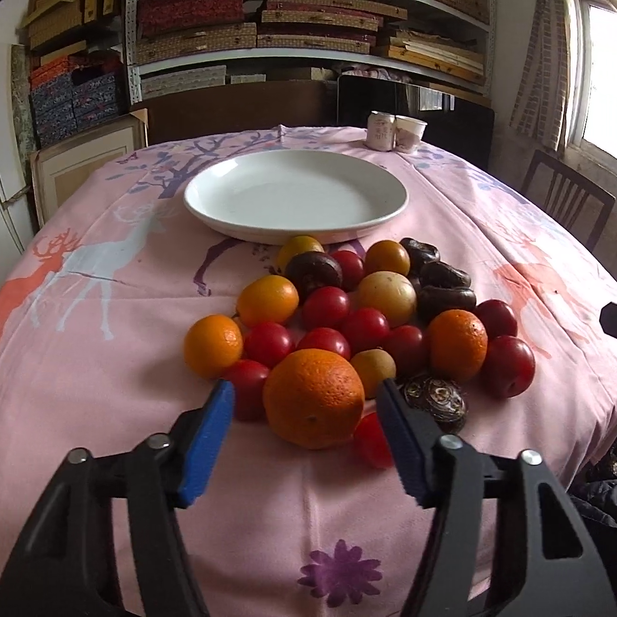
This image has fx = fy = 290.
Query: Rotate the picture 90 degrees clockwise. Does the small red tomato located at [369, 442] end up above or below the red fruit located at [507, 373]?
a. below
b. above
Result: b.
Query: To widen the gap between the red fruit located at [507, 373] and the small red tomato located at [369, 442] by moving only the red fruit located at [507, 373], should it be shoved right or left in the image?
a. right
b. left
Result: a.
